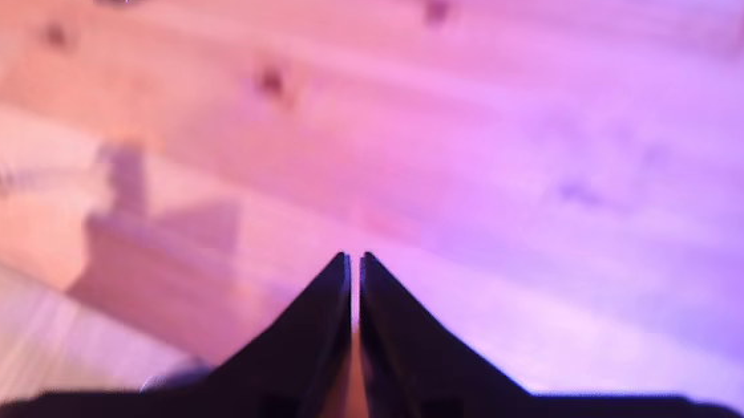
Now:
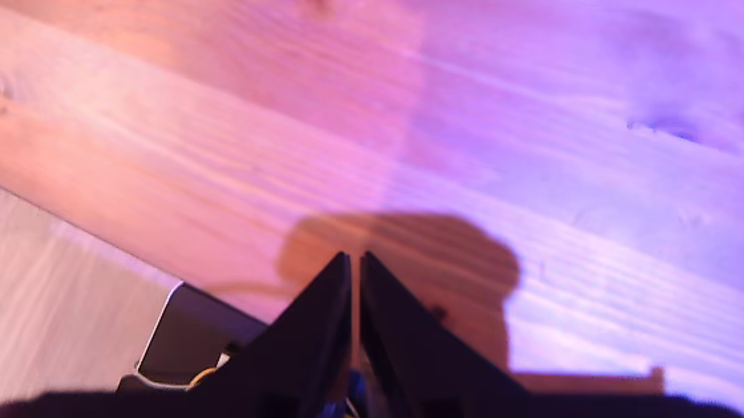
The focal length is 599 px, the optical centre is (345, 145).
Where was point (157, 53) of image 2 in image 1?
[147, 144]
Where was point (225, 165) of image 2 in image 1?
[203, 237]
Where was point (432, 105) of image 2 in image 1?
[382, 182]
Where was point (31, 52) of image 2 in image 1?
[33, 145]
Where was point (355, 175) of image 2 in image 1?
[317, 243]
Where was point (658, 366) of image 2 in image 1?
hidden
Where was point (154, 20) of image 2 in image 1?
[146, 117]
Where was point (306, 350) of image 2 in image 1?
on the gripper
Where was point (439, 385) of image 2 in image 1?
on the gripper
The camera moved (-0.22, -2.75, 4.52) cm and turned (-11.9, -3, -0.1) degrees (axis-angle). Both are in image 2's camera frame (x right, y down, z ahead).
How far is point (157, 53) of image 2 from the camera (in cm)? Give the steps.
Match in image 1: (147, 144)
Lens distortion: small
With the camera's turn undone = (147, 144) rotated by (11.9, 3, 0.1) degrees = (177, 18)
Parallax in y = 18 - 53 = -35 px
Pixels from centre = 18 - 145 = -127 px
Depth = (focal length * move down - pixels from centre * move ahead) / parallax = (599 * (-2.75) - (-127) * 4.52) / (-35) = (-1647.25 - (-574.04)) / (-35) = -1073.21 / (-35) = 30.7 cm
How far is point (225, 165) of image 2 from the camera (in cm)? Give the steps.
Match in image 1: (203, 237)
Lens distortion: small
With the camera's turn undone = (203, 237) rotated by (11.9, 3, 0.1) degrees = (237, 111)
Parallax in y = 111 - 165 = -54 px
Pixels from centre = 111 - 145 = -34 px
Depth = (focal length * move down - pixels from centre * move ahead) / parallax = (599 * (-2.75) - (-34) * 4.52) / (-54) = (-1647.25 - (-153.68)) / (-54) = -1493.57 / (-54) = 27.7 cm
